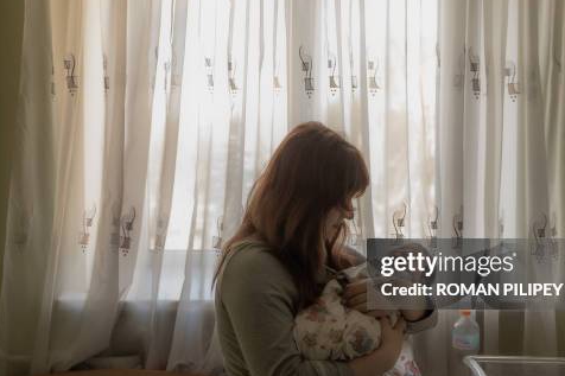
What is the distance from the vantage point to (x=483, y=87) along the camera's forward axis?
2.19 m

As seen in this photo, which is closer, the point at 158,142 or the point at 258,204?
the point at 258,204

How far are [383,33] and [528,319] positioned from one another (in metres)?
1.15

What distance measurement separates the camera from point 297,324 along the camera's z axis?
1.14 metres

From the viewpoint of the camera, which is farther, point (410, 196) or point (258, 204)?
point (410, 196)

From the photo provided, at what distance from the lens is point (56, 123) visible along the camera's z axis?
7.37ft

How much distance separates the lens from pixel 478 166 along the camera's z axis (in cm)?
220

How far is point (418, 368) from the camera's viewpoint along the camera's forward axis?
218 cm

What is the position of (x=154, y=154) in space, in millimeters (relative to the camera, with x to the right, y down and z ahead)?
(-464, -121, 2237)

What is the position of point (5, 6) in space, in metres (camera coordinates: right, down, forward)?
(-1.02, -0.67, 2.28)

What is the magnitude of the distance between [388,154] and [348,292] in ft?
3.49

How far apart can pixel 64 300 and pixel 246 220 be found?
130cm

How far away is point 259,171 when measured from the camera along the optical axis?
222cm

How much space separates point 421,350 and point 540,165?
792 mm

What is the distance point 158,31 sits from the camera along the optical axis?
221cm

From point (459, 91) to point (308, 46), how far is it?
569 mm

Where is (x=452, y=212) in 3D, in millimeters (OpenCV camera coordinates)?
(613, 90, 2175)

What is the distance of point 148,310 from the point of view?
7.38 ft

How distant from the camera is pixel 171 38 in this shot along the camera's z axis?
86.8 inches

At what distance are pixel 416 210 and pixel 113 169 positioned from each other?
1103 mm

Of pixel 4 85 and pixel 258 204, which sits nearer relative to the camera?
pixel 258 204
